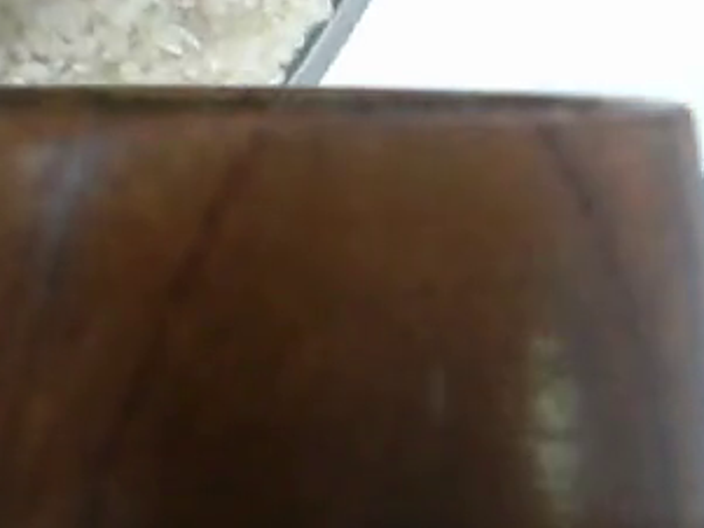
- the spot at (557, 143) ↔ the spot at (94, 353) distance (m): 0.034
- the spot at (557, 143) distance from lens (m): 0.079
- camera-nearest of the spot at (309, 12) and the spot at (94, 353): spot at (94, 353)
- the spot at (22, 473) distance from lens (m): 0.067
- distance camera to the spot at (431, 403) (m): 0.071
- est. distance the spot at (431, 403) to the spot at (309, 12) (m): 0.130
